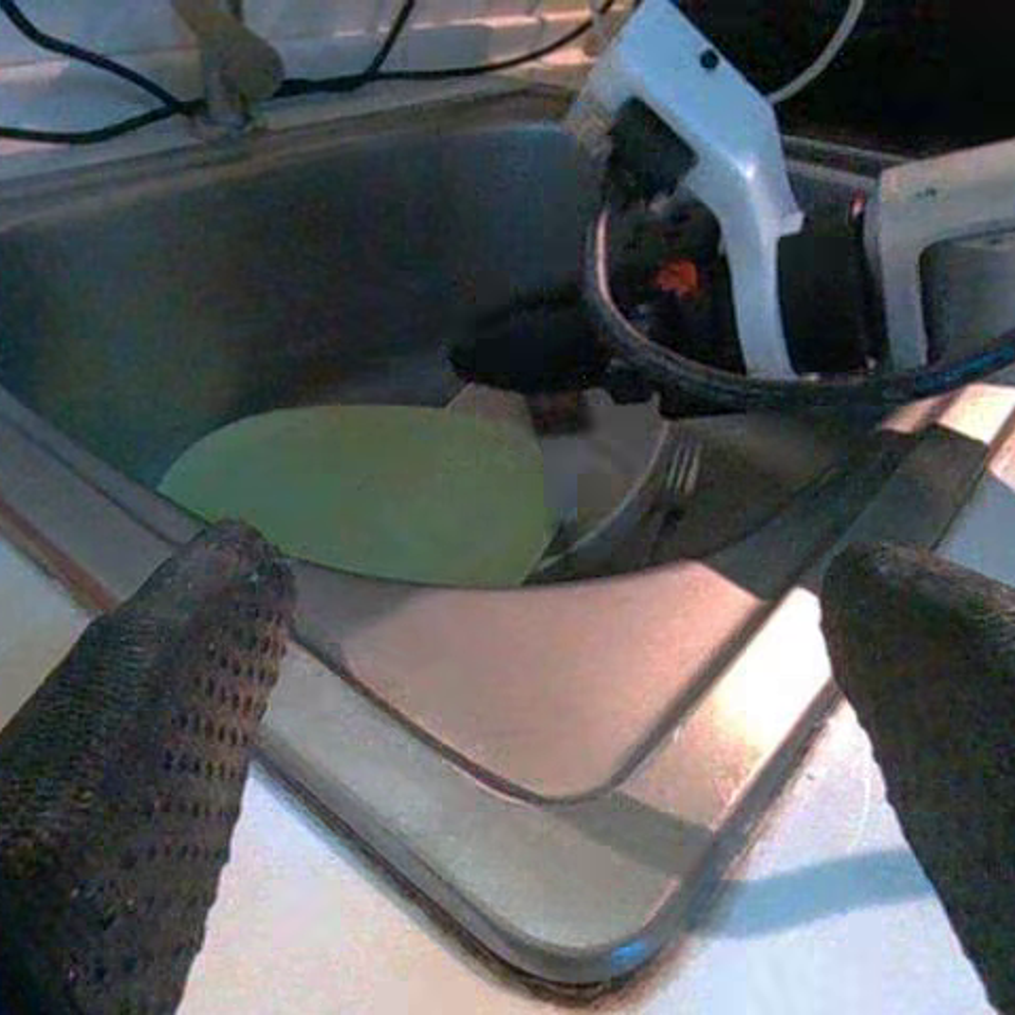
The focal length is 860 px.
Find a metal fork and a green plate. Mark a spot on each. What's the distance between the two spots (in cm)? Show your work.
Metal fork: pixel (684, 455), depth: about 42.9 cm
Green plate: pixel (383, 491), depth: about 44.6 cm
Gap in the image plane: about 15.3 cm
Depth gap = 44.6 - 42.9 = 1.7 cm
Distance = sqrt(gap in the image plane^2 + depth gap^2) = sqrt(15.3^2 + 1.7^2) = 15.4 cm
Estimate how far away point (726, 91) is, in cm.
21.8
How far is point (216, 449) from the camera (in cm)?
47.6
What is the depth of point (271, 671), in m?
0.097
